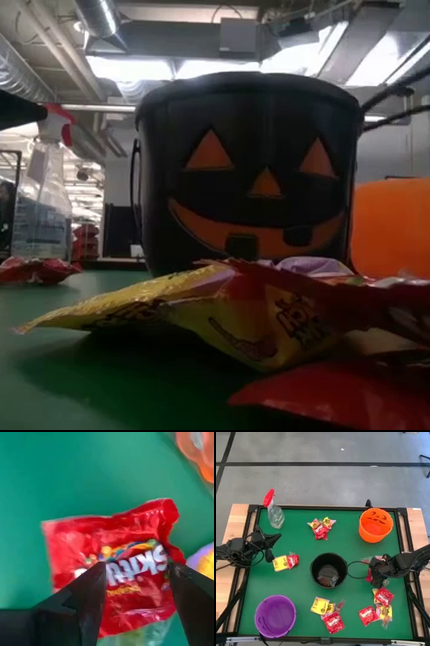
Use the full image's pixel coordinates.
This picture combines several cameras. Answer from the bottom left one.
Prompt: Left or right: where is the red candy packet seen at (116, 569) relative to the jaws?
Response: Left.

